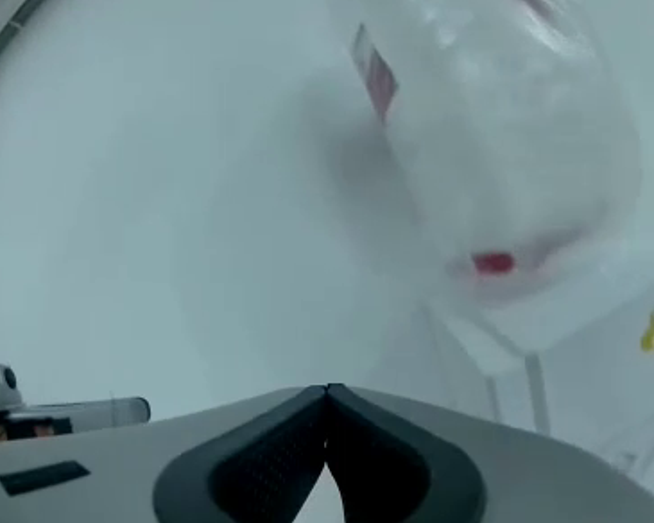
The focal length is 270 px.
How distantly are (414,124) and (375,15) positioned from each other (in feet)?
0.429

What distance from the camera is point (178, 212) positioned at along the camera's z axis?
49.2 cm

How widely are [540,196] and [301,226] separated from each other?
0.342m

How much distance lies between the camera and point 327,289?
44.8cm

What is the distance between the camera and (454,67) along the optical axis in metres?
0.196

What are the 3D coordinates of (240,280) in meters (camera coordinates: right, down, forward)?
(-0.153, 0.034, 0.472)

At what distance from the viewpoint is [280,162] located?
1.504 ft

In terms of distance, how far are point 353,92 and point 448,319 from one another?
16.73 inches

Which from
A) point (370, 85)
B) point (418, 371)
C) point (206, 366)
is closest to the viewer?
point (370, 85)

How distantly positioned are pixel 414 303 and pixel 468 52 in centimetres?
34.7

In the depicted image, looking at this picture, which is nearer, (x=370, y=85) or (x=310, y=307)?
(x=370, y=85)

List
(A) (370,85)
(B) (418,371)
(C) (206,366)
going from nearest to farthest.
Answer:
(A) (370,85)
(B) (418,371)
(C) (206,366)

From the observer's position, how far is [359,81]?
43.4cm

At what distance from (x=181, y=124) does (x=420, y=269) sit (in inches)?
21.54

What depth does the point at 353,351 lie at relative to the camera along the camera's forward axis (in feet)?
1.451

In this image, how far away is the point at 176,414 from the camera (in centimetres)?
50.3

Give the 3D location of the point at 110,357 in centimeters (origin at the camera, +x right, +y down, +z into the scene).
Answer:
(-51.6, 23.2, 53.0)

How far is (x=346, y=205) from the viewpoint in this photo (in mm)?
441

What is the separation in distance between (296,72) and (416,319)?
498 millimetres

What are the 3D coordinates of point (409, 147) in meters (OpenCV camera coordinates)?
(0.094, -0.130, 0.290)

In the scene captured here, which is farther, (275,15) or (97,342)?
(97,342)

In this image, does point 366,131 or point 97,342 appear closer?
point 366,131

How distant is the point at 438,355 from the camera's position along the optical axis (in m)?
0.419
